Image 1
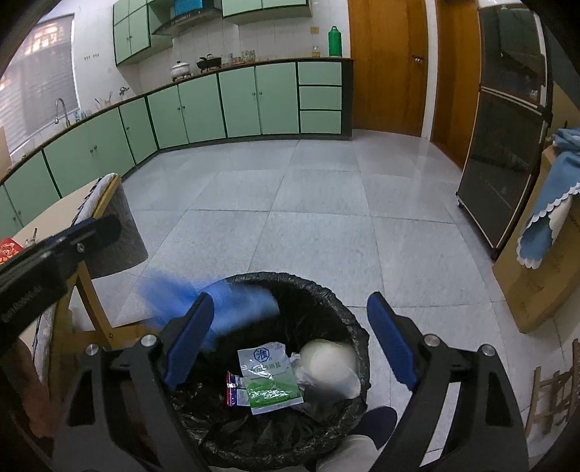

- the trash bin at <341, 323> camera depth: 31.8 centimetres
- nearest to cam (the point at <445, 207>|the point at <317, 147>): the point at <445, 207>
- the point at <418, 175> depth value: 129.0 centimetres
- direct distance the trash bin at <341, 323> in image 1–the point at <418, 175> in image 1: 136.5 centimetres
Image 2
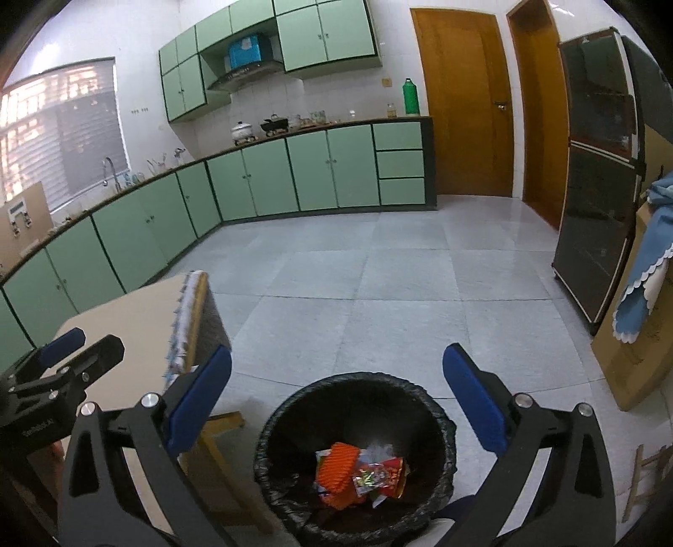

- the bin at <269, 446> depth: 37.5 centimetres
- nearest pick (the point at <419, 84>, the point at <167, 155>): the point at <419, 84>
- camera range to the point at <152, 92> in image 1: 161.1 centimetres
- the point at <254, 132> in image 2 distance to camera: 233.5 centimetres
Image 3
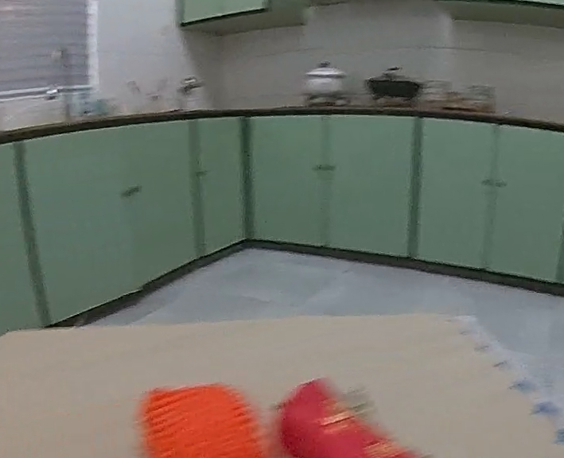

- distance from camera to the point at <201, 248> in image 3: 234.5 centimetres
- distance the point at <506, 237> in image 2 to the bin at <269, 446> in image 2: 169.5 centimetres
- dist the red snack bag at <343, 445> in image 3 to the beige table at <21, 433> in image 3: 26.1 centimetres
